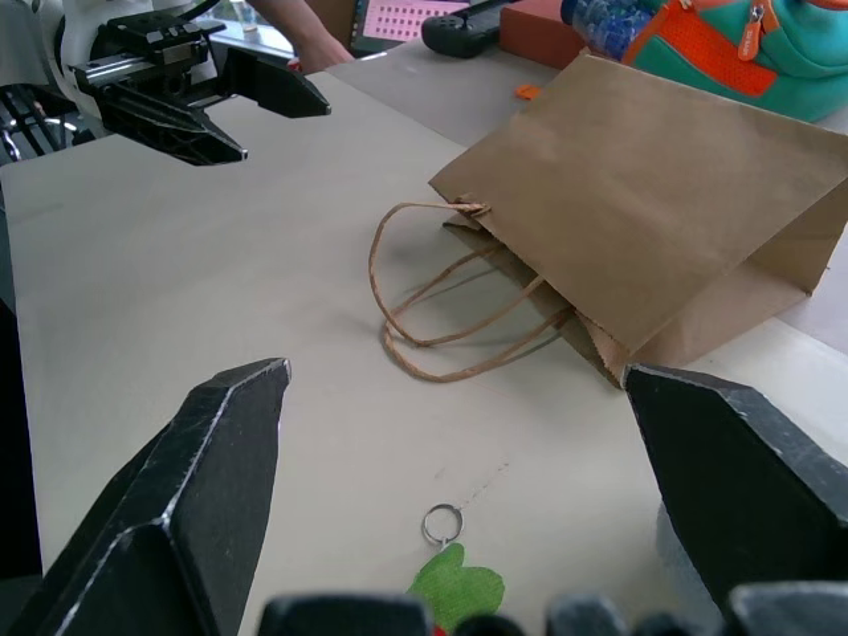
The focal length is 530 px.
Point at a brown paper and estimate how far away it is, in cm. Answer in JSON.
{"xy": [681, 211], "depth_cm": 26.3}
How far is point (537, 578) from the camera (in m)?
0.203
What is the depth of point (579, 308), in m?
0.277
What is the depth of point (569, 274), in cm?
28.6
